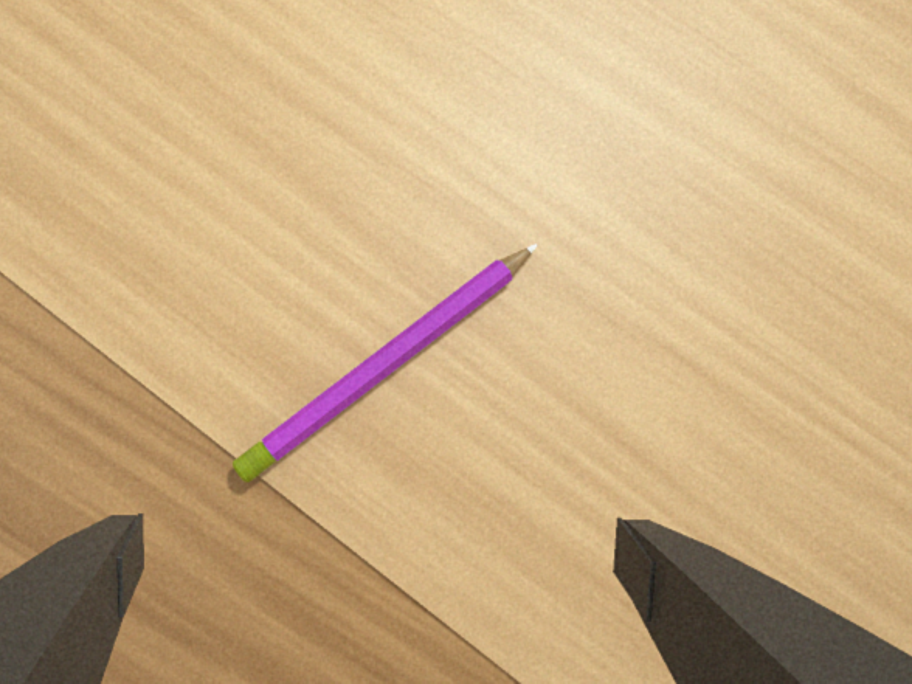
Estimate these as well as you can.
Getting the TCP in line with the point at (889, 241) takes 18.6 centimetres right and 3.0 centimetres up.
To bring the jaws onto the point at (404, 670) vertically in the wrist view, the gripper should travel 10.6 centimetres down.
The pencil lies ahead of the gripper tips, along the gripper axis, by 16.3 centimetres.
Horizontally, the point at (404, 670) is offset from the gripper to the right.
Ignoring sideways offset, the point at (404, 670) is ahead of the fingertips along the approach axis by 13.6 centimetres.
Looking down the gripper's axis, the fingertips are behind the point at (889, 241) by 17.7 centimetres.
